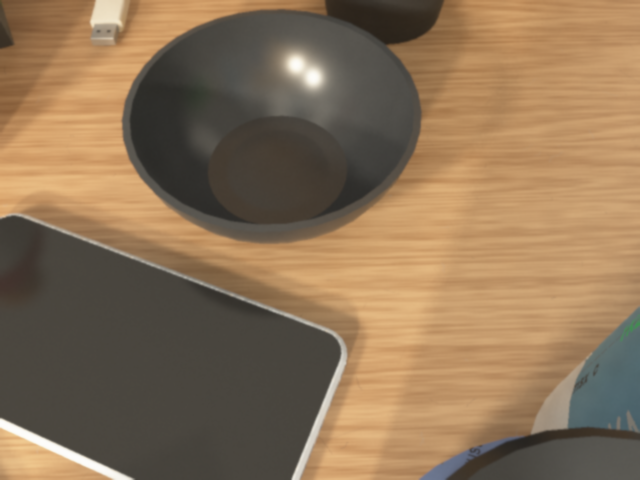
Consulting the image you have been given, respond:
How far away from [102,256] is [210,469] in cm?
9.6

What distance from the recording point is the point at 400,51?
32.1 centimetres

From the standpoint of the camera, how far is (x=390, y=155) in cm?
25.4

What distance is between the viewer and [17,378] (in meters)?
0.22

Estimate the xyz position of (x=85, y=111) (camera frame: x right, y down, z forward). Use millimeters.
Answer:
(-113, -62, 298)

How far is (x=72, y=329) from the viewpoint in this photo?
0.23 meters

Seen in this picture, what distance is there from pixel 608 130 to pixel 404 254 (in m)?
0.12

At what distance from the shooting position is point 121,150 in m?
0.28

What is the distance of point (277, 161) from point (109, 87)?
0.10 m

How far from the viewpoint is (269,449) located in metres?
0.21

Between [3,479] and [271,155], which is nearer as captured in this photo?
[3,479]

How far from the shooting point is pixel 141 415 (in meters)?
0.21

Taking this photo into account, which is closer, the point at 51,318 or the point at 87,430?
the point at 87,430

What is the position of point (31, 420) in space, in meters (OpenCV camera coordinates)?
(-0.099, 0.062, 0.212)

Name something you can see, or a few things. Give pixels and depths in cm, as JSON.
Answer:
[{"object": "USB stick", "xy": [108, 21], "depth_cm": 32.1}]

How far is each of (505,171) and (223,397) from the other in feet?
0.52

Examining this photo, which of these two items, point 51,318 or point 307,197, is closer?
point 51,318

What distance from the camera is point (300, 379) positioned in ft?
0.72
